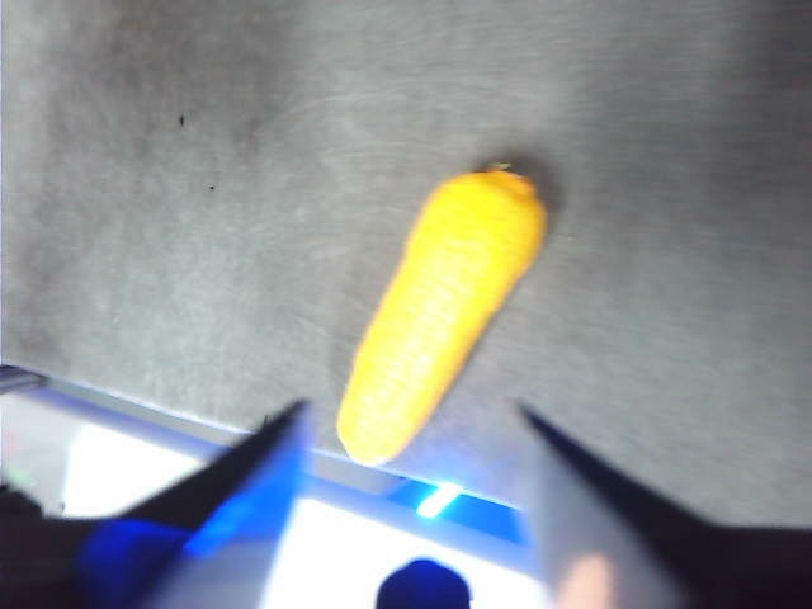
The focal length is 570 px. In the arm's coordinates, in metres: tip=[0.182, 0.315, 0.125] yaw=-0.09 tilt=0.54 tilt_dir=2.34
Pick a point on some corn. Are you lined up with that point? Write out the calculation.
Corn: at (445, 315)
Where the gripper would land: (415, 413)
Offset right in the picture ≈ -0.025 m (measured in the arm's xy plane; from this camera angle, the point appears right of the landing spot)
Offset up in the picture ≈ 0.019 m
Picture right, in the arm's axes = (cos(yaw), sin(yaw)) = (cos(-0.09), sin(-0.09)) = (0.996, -0.090)
Picture up, in the arm's axes = (-sin(yaw), cos(yaw)) = (0.090, 0.996)
Move = offset right × picture right + offset up × picture up = -0.025 × (0.996, -0.090) + 0.019 × (0.090, 0.996) = (-0.023, 0.021) m
Target = tip + move = (0.182, 0.315) + (-0.023, 0.021) = (0.159, 0.336) m
Distance to move = √((-0.023)² + 0.021²) = 0.031 m
Lined up (within 0.02 m)? 0.031 ≥ 0.02, so no
